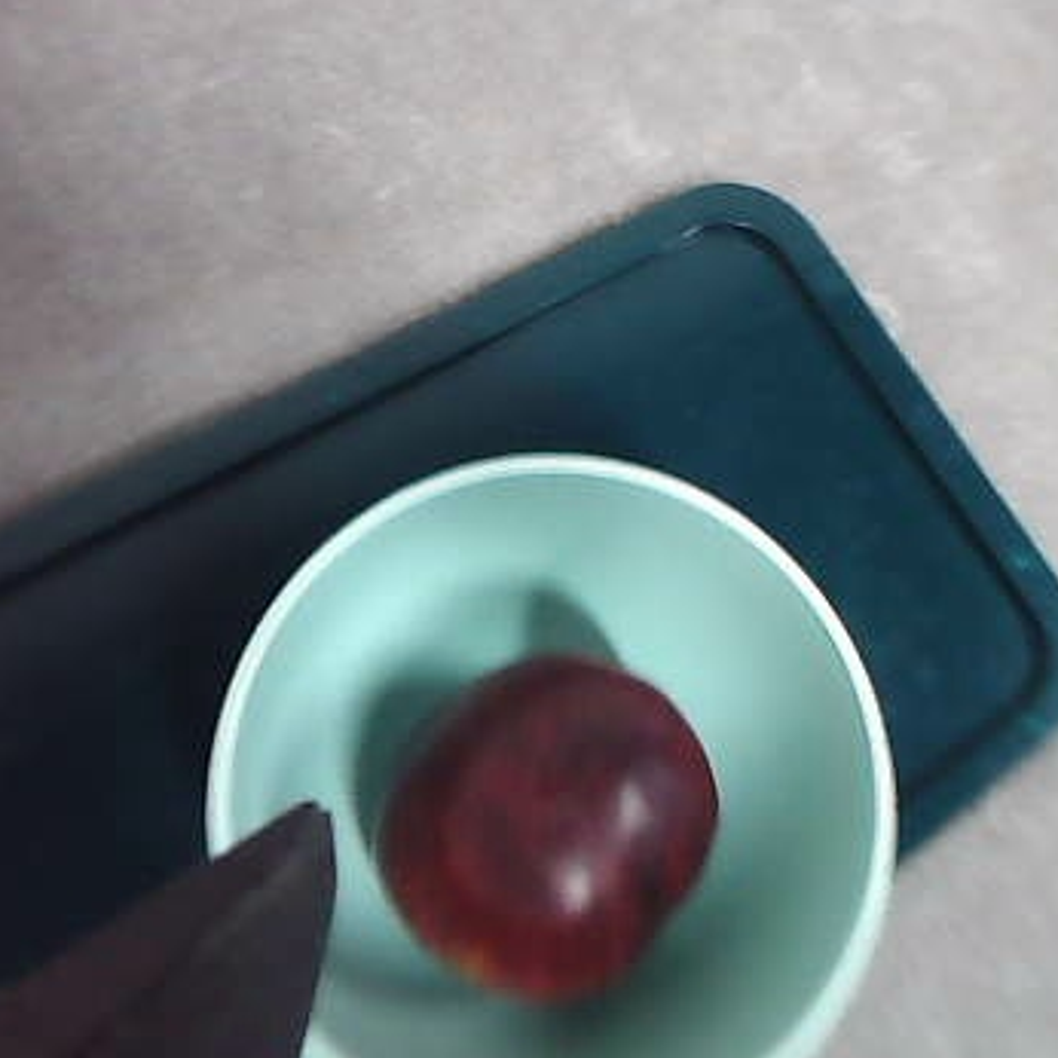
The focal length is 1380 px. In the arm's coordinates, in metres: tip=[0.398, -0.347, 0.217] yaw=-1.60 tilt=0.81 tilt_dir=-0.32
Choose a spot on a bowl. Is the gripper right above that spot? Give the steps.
Bowl: pixel (839, 683)
Spot straight below the gripper: (510, 972)
Gap right in the image ≈ 0.059 m
Gap up in the image ≈ 0.054 m
Image right, in the arm's axes = (cos(yaw), sin(yaw)) = (cos(-1.60), sin(-1.60)) = (-0.029, -1.000)
Image up, in the arm's axes = (-sin(yaw), cos(yaw)) = (1.000, -0.029)
Move = gap right × image right + gap up × image up = 0.059 × (-0.029, -1.000) + 0.054 × (1.000, -0.029) = (0.052, -0.061) m
Goal = tip + move = (0.398, -0.347) + (0.052, -0.061) = (0.450, -0.408) m
Distance to move = √(0.052² + (-0.061)²) = 0.080 m
Lined up (within 0.02 m)? 0.080 ≥ 0.02, so no
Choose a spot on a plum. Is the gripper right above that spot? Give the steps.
Plum: pixel (554, 827)
Spot straight below the gripper: (510, 972)
Gap right in the image ≈ 0.004 m
Gap up in the image ≈ 0.023 m
Image right, in the arm's axes = (cos(yaw), sin(yaw)) = (cos(-1.60), sin(-1.60)) = (-0.029, -1.000)
Image up, in the arm's axes = (-sin(yaw), cos(yaw)) = (1.000, -0.029)
Move = gap right × image right + gap up × image up = 0.004 × (-0.029, -1.000) + 0.023 × (1.000, -0.029) = (0.023, -0.005) m
Goal = tip + move = (0.398, -0.347) + (0.023, -0.005) = (0.421, -0.352) m
Distance to move = √(0.023² + (-0.005)²) = 0.024 m
Lined up (within 0.02 m)? 0.024 ≥ 0.02, so no
